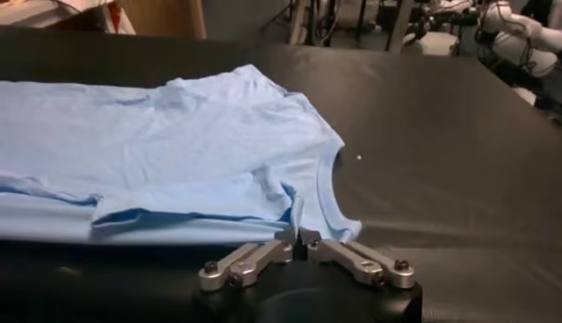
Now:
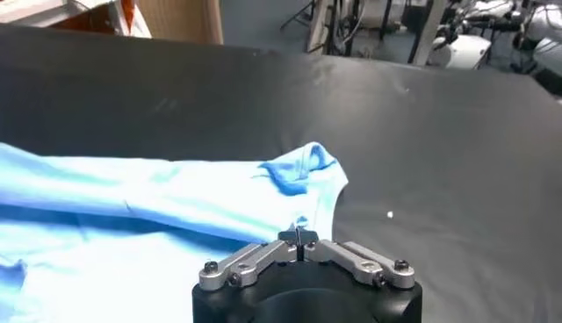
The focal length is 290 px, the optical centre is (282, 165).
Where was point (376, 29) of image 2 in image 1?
[352, 29]
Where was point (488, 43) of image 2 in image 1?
[456, 39]
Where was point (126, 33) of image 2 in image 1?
[112, 32]
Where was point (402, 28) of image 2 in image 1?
[377, 27]
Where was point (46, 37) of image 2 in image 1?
[50, 36]
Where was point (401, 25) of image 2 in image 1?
[376, 25]
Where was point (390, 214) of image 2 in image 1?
[363, 160]
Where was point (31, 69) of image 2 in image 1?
[44, 64]
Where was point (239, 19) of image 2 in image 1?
[219, 22]
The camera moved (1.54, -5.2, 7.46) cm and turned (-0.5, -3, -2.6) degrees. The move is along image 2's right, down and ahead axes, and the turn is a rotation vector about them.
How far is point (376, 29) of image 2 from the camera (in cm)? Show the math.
Same point in image 1: (352, 29)
Lens distortion: small
With the camera's turn undone = (352, 29) rotated by (0.5, 3, 2.6) degrees = (375, 28)
Disparity in x = 375 − 376 = -1 px, too small to triangulate
Estimated depth ≈ 322.0 cm
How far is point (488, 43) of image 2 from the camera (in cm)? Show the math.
Same point in image 1: (456, 39)
Lens distortion: small
With the camera's turn undone = (456, 39) rotated by (0.5, 3, 2.6) degrees = (484, 40)
Disparity in x = 484 − 488 = -4 px, too small to triangulate
Estimated depth ≈ 231.9 cm
